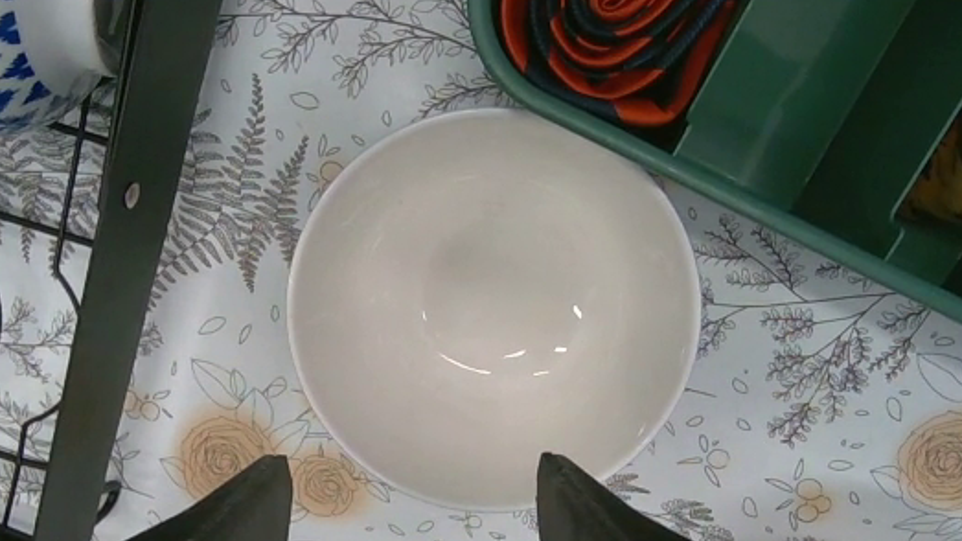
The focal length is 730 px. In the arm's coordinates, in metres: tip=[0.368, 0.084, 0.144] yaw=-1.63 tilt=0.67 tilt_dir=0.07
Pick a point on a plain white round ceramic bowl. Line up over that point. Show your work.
Plain white round ceramic bowl: at (493, 300)
Spot straight below the gripper: (451, 357)
Offset right in the image: about 0.016 m
Offset up in the image: about 0.021 m
Image right, in the arm's axes = (cos(yaw), sin(yaw)) = (cos(-1.63), sin(-1.63)) = (-0.059, -0.998)
Image up, in the arm's axes = (-sin(yaw), cos(yaw)) = (0.998, -0.059)
Move = offset right * image right + offset up * image up = 0.016 * (-0.059, -0.998) + 0.021 * (0.998, -0.059) = (0.020, -0.017) m
Goal = tip + move = (0.368, 0.084) + (0.020, -0.017) = (0.388, 0.067) m
Distance to move = sqrt(0.020^2 + (-0.017)^2) = 0.026 m
Lined up to begin with (within 0.02 m)? 0.026 >= 0.02, so no
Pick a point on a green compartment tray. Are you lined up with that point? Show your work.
Green compartment tray: at (865, 34)
Spot straight below the gripper: (451, 357)
Offset right in the image: about 0.135 m
Offset up in the image: about 0.109 m
Image right, in the arm's axes = (cos(yaw), sin(yaw)) = (cos(-1.63), sin(-1.63)) = (-0.059, -0.998)
Image up, in the arm's axes = (-sin(yaw), cos(yaw)) = (0.998, -0.059)
Move = offset right * image right + offset up * image up = 0.135 * (-0.059, -0.998) + 0.109 * (0.998, -0.059) = (0.101, -0.141) m
Goal = tip + move = (0.368, 0.084) + (0.101, -0.141) = (0.469, -0.057) m
Distance to move = sqrt(0.101^2 + (-0.141)^2) = 0.173 m
Lined up (within 0.02 m)? 0.173 >= 0.02, so no
